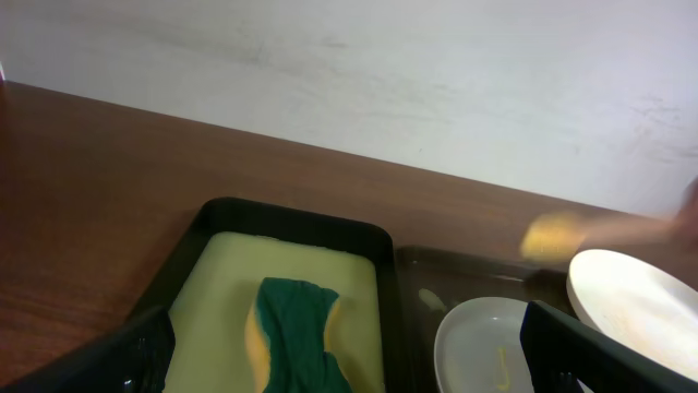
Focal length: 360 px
In the direction the gripper is pointing, how far off is the small tray seen at <461, 277>?
[1] 0.119m
[2] 0.247m
-> 2
sideways move needed to align with the small tray seen at <461, 277>?
[1] left: 0.126m
[2] right: 0.126m
-> 2
